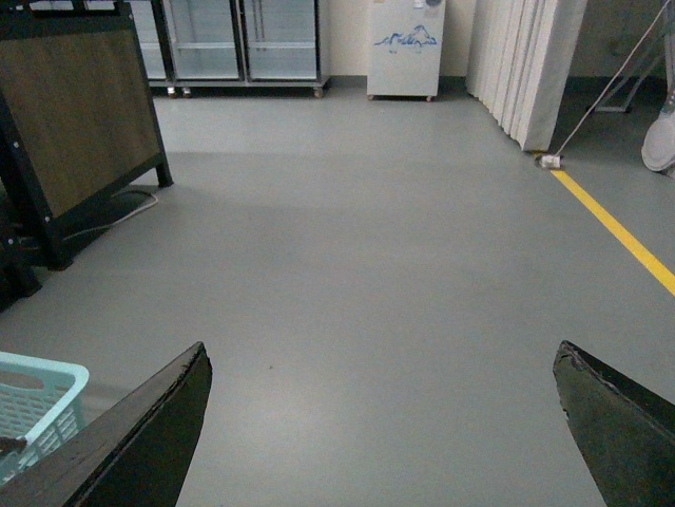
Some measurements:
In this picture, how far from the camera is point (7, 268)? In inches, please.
40.6 inches.

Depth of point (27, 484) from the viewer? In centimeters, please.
Roughly 6.1 centimeters from the viewpoint.

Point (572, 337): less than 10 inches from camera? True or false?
False

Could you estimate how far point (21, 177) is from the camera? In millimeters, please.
Around 1026 millimeters.

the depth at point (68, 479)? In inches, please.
Close to 2.4 inches.

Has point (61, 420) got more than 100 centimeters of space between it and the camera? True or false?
False

